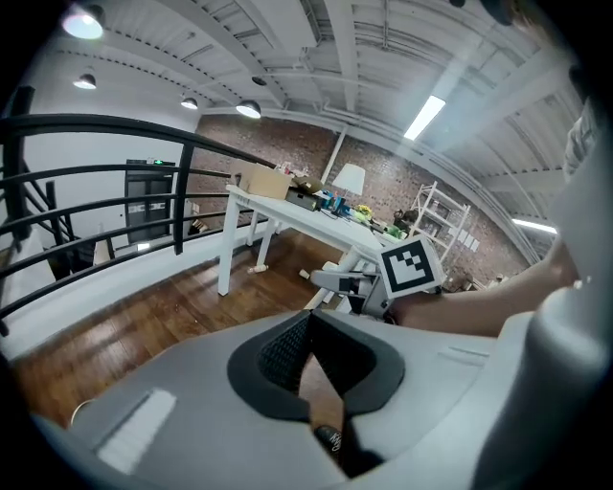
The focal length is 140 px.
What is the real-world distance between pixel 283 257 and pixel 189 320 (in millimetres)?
1200

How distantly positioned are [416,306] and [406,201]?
3615 millimetres

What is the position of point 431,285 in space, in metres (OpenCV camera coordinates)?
(0.140, 0.051, 0.128)

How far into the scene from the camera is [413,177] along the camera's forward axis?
271.1 centimetres

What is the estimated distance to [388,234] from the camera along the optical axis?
1274 mm

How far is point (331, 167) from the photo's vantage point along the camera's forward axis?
10.450 feet

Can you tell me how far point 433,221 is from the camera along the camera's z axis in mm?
2614

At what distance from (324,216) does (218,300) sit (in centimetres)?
90.6

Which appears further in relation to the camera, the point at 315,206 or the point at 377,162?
the point at 377,162

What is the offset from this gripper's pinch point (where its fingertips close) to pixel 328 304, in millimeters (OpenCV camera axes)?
(192, 549, 1162)

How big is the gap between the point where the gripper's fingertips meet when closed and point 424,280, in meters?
0.128

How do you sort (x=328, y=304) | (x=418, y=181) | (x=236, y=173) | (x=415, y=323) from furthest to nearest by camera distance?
(x=418, y=181) → (x=328, y=304) → (x=236, y=173) → (x=415, y=323)

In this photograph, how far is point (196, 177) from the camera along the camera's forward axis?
4.463 metres

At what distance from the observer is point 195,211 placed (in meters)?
4.848

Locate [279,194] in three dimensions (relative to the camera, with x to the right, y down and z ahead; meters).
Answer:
(-0.143, -0.239, 0.729)

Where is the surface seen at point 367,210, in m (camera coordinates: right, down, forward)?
(0.692, -0.346, 1.559)

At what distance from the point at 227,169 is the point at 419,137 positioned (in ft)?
17.377

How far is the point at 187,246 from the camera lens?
1.026m

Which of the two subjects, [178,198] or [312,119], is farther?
[312,119]

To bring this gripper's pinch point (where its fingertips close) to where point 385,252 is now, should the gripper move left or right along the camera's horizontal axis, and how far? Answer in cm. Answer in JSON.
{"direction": "right", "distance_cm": 9.2}

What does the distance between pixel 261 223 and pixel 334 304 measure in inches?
60.44

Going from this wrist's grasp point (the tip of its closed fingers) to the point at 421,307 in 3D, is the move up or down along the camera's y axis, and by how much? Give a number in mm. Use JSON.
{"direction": "down", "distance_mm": 35}

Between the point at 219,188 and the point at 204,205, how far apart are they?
106.7cm

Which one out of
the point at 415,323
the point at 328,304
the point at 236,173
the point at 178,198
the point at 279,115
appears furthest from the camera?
the point at 279,115

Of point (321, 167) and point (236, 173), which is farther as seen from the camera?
point (321, 167)

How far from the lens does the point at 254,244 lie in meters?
1.763

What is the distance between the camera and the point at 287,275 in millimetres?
1471
